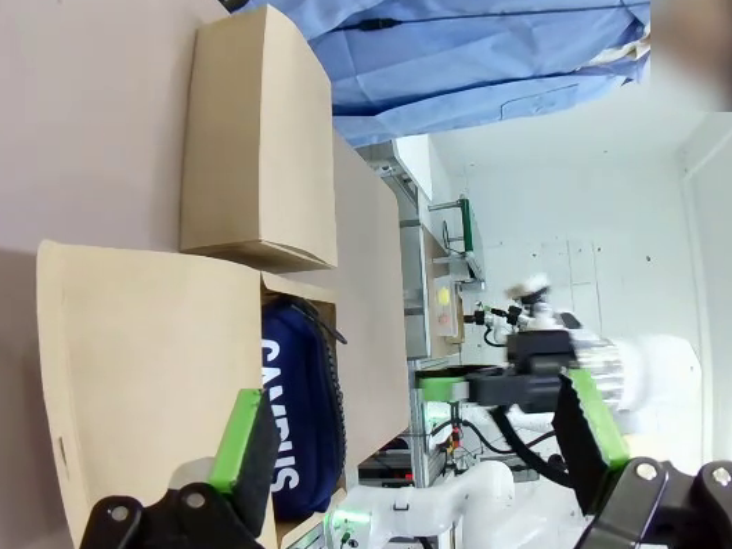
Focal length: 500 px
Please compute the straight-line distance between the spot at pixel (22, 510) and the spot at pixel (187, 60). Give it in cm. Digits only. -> 42.3
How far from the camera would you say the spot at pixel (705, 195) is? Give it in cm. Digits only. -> 300.4
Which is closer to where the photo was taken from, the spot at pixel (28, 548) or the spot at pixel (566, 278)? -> spot at pixel (28, 548)
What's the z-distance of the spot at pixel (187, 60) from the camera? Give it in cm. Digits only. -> 45.2
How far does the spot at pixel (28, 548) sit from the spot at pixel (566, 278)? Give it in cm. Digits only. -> 354.3
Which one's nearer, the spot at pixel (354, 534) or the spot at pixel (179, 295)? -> spot at pixel (179, 295)
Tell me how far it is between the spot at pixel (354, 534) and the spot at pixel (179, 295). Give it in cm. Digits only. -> 87.0
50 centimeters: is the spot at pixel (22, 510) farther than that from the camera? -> No.
